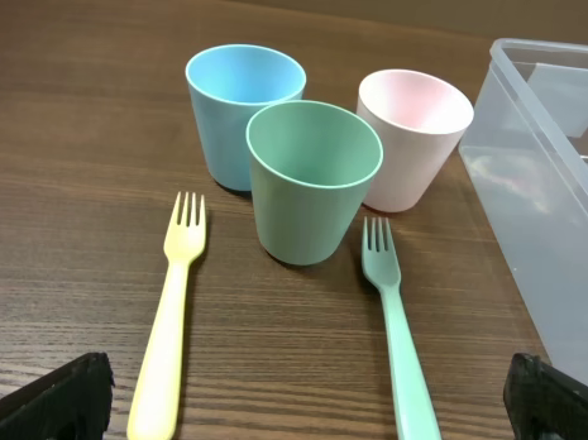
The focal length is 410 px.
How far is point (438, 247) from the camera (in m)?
0.30
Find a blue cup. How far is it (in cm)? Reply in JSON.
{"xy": [244, 106], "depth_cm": 24.2}
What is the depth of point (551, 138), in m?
0.24
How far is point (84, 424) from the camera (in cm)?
8.4
